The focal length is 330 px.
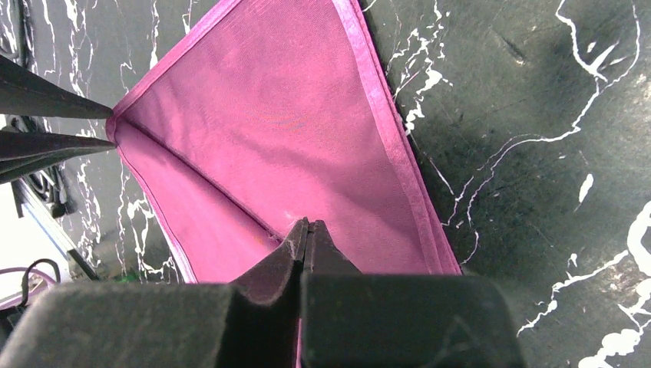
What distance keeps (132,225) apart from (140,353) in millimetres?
368

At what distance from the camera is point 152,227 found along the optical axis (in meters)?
0.320

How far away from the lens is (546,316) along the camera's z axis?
13.4cm

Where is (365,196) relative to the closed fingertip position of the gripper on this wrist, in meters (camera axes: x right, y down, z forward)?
(0.027, -0.013, 0.015)

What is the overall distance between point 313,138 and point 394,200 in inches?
2.11

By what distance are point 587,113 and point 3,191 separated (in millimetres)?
790

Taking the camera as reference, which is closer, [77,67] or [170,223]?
[170,223]

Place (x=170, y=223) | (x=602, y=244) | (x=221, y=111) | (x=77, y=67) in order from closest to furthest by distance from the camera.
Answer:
(x=602, y=244)
(x=221, y=111)
(x=170, y=223)
(x=77, y=67)

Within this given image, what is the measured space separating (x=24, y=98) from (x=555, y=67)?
0.282m

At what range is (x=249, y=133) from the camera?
20.1cm

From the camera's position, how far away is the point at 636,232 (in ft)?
0.362

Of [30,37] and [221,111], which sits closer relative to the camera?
[221,111]

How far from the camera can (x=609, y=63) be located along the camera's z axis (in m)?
0.102

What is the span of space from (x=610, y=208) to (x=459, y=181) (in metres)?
0.050

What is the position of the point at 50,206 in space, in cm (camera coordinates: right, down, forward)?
(-41.9, 2.9, 50.0)

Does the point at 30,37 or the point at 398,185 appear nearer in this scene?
the point at 398,185

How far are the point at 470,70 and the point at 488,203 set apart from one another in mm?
53

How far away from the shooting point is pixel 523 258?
133 millimetres

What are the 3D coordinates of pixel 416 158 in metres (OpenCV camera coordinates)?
(0.040, -0.013, 0.147)

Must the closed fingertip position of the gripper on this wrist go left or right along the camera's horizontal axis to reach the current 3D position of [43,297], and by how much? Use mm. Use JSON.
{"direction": "left", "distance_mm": 20}

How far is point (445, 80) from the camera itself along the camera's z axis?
0.427 feet

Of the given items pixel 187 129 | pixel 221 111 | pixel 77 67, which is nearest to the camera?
pixel 221 111

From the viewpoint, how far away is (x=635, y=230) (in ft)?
0.362

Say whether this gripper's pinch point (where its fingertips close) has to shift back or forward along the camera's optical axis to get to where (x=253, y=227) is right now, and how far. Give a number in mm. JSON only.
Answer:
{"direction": "forward", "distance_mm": 72}

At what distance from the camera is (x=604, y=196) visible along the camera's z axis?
0.112 m

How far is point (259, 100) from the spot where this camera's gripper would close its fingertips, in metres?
0.083

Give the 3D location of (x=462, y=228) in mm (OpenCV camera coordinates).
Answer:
(59, 18, 144)
